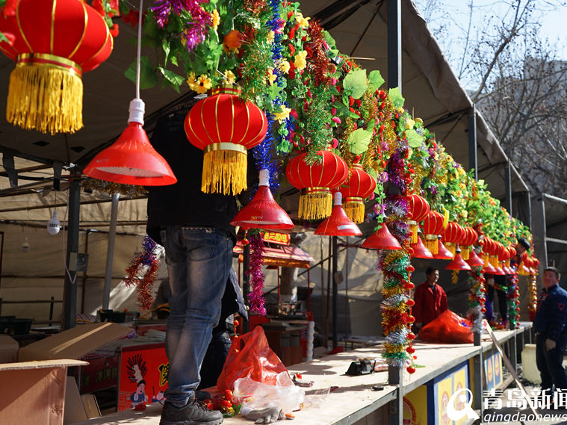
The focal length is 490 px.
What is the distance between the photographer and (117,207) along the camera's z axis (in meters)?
9.78

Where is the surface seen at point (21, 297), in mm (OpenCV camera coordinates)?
(-6258, 2032, 11475)

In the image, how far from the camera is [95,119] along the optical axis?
5557 millimetres

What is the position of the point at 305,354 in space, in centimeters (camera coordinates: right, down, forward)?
(41, 264, 906)

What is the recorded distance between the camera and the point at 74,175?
21.8 feet

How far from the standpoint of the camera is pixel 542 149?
24.3 meters

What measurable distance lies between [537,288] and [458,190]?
10.1 m

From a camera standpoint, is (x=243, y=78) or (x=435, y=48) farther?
(x=435, y=48)

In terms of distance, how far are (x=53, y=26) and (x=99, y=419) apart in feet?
6.82

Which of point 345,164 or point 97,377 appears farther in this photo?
point 97,377

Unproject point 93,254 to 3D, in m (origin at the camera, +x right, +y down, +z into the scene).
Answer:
(-4.93, 1.09, 12.52)

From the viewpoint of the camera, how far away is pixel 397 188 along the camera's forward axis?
4.47 m

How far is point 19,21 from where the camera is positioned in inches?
52.4

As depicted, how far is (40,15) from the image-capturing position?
1.34 m

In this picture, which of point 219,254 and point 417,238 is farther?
point 417,238

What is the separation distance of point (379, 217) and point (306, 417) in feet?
6.55

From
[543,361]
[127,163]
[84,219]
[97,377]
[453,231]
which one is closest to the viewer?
[127,163]

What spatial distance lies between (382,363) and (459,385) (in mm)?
1854

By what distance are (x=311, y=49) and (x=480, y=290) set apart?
20.5 ft

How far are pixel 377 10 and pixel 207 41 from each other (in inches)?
149

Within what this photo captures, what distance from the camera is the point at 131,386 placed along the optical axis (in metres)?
4.89

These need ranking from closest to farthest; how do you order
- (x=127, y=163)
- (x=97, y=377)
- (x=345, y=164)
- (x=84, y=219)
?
(x=127, y=163), (x=345, y=164), (x=97, y=377), (x=84, y=219)

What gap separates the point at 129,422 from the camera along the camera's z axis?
99.2 inches
